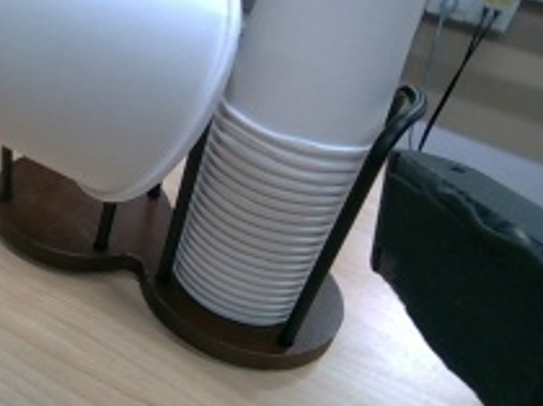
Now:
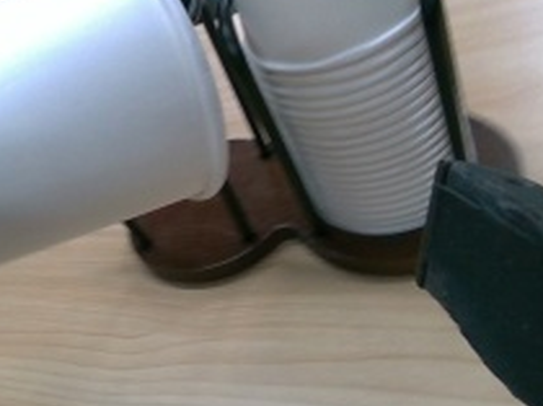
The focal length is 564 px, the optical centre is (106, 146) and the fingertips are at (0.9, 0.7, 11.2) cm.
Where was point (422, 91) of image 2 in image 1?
[326, 213]
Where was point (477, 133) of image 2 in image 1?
[328, 287]
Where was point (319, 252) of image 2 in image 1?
[149, 293]
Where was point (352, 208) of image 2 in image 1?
[202, 272]
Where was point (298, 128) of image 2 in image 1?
[211, 175]
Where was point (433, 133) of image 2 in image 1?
[309, 252]
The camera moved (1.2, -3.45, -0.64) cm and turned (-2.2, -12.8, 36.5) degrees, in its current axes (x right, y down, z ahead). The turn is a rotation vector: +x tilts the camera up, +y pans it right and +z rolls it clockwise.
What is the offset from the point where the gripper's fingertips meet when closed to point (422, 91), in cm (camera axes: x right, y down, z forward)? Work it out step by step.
Match in image 1: (326, 213)
Lens distortion: small
With the camera's turn undone = (326, 213) rotated by (2.2, 12.8, -36.5) degrees = (469, -5)
Parallax in y = -5 − 91 = -96 px
Pixels from centre = -5 − 146 = -151 px
Depth = (focal length × move down − pixels from centre × move ahead) / parallax = (564 × (-3.45) − (-151) × (-0.64)) / (-96) = (-1945.8 − 96.64) / (-96) = -2042.44 / (-96) = 21.3 cm
Right of the camera = (x − centre x) × depth / focal length = (422 − 106) × 21.3 / 564 = 11.9 cm
Down from the camera = (y − centre y) × depth / focal length = (91 − 146) × 21.3 / 564 = -2.1 cm
From the fingertips = (right, down, depth) − fingertips = (11.9, -2.1, 21.3) − (0.9, 0.7, 11.2) = (11.0, -2.8, 10.1) cm
Is that point where the fingertips would close? no
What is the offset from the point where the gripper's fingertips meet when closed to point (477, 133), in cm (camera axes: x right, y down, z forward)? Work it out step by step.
Match in image 1: (328, 287)
Lens distortion: small
With the camera's turn undone = (328, 287) rotated by (2.2, 12.8, -36.5) degrees = (523, 61)
Parallax in y = 61 − 133 = -72 px
Pixels from centre = 61 − 146 = -85 px
Depth = (focal length × move down − pixels from centre × move ahead) / parallax = (564 × (-3.45) − (-85) × (-0.64)) / (-72) = (-1945.8 − 54.4) / (-72) = -2000.2 / (-72) = 27.8 cm
Right of the camera = (x − centre x) × depth / focal length = (477 − 106) × 27.8 / 564 = 18.3 cm
Down from the camera = (y − centre y) × depth / focal length = (133 − 146) × 27.8 / 564 = -0.6 cm
From the fingertips = (right, down, depth) − fingertips = (18.3, -0.6, 27.8) − (0.9, 0.7, 11.2) = (17.4, -1.3, 16.6) cm
Is that point where the fingertips would close? no
